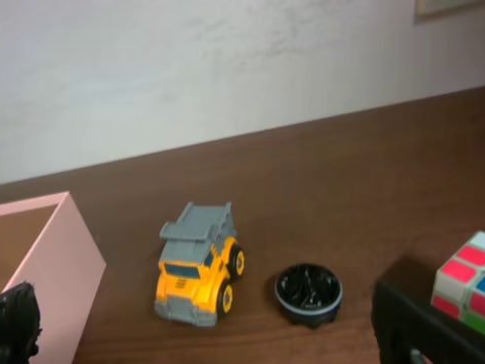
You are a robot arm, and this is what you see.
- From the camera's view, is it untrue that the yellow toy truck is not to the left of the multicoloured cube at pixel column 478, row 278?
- Yes
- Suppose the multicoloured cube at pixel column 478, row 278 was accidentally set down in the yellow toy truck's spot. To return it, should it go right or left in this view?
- Right
